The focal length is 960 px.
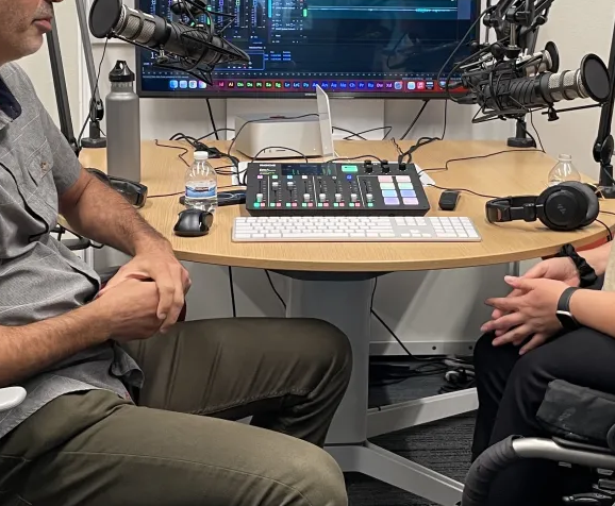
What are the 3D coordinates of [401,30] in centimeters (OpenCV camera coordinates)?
(24, -58, 244)

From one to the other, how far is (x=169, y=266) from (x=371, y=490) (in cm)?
99

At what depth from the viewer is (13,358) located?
1301mm

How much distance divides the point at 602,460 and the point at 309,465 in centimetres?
42

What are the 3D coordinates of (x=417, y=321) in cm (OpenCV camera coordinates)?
(34, 21, 299)

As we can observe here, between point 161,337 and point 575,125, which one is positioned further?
point 575,125

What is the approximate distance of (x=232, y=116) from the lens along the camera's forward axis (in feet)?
8.74

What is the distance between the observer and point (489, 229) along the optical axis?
5.82ft

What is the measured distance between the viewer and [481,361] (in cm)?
183

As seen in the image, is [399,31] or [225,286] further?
[225,286]

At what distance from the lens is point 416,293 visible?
2.96 meters

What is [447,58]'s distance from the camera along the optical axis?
2.45 meters

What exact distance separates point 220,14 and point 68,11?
0.51 metres

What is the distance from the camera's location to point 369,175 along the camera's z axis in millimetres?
1953

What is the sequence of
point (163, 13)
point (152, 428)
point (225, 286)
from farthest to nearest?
point (225, 286), point (163, 13), point (152, 428)

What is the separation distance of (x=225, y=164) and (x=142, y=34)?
0.56 meters

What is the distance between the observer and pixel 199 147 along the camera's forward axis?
2.41 metres

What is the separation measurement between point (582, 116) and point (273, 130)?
1023mm

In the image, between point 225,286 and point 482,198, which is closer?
point 482,198

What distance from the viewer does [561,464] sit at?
1.52 metres

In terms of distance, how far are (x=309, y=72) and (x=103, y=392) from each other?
127 cm

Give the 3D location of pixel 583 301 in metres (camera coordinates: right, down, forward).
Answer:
(0.44, 0.08, 1.53)

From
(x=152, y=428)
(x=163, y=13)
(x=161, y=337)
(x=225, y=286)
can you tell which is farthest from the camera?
(x=225, y=286)
